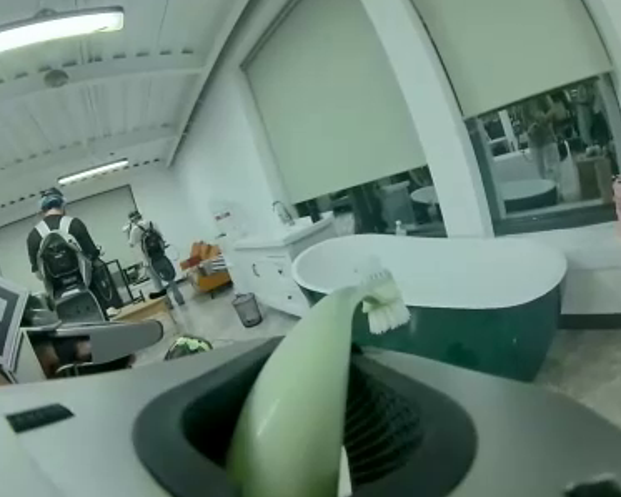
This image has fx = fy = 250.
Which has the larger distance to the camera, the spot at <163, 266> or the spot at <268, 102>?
The spot at <163, 266>

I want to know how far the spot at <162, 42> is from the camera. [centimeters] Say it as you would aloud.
One hundred seventy-three centimetres

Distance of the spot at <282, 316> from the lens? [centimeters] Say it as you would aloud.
Two hundred thirty-four centimetres

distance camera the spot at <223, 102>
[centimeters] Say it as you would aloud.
Two hundred forty-five centimetres

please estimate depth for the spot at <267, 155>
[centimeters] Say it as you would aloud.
Two hundred thirty-eight centimetres

